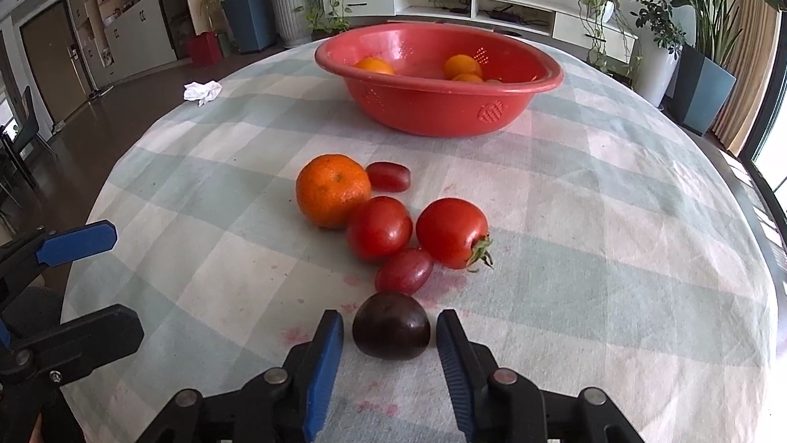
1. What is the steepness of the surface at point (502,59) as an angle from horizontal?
64 deg.
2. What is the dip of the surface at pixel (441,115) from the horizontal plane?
64 deg.
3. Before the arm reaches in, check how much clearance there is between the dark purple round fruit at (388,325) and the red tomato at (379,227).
0.9 inches.
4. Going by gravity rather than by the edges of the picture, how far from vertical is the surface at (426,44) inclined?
26 deg.
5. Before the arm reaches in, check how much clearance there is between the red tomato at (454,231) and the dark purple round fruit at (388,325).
1.0 inches.
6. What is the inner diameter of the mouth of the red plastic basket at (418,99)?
7.3 inches.
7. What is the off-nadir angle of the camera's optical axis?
41 deg.
